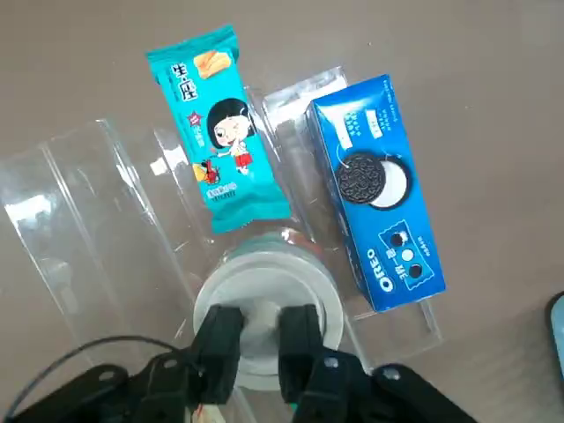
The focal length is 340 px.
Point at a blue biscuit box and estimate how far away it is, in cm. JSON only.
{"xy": [365, 159], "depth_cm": 25.6}
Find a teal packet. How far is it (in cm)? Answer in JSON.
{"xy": [195, 70], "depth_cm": 20.7}
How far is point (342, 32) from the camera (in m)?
0.32
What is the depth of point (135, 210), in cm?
33.8
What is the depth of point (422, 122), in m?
0.34
